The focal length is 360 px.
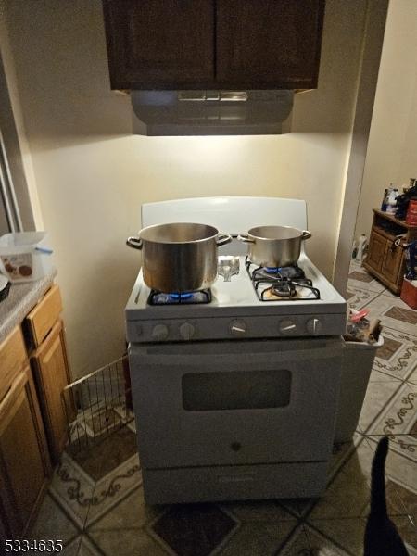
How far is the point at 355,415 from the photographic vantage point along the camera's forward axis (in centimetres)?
162

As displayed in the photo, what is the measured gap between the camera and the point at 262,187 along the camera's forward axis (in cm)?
168

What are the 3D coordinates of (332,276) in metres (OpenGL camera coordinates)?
(0.62, 0.01, -1.81)

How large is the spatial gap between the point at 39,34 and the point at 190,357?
1.35 meters

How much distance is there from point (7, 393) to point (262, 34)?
4.60 feet

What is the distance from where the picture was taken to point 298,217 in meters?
1.59

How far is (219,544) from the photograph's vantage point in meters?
1.28

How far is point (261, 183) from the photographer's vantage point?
5.50 ft

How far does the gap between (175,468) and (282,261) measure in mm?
837

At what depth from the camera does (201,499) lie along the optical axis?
4.42 ft

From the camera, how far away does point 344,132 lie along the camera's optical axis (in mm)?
1585

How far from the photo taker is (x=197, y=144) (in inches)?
62.7

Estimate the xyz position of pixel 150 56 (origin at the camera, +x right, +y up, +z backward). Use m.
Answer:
(-0.19, 0.72, -1.17)

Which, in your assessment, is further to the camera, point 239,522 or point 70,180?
point 70,180

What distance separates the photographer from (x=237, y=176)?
1.66 metres

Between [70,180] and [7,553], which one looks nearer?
[7,553]

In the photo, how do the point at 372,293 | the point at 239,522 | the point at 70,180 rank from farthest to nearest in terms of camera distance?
the point at 372,293 → the point at 70,180 → the point at 239,522

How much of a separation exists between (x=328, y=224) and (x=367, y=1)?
0.88 metres

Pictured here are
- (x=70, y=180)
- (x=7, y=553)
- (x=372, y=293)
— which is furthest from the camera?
(x=372, y=293)

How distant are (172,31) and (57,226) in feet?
3.10

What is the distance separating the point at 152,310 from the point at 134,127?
2.36ft

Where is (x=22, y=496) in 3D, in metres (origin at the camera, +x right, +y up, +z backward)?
(-0.62, -0.73, -1.21)

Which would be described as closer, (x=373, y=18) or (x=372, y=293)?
(x=373, y=18)
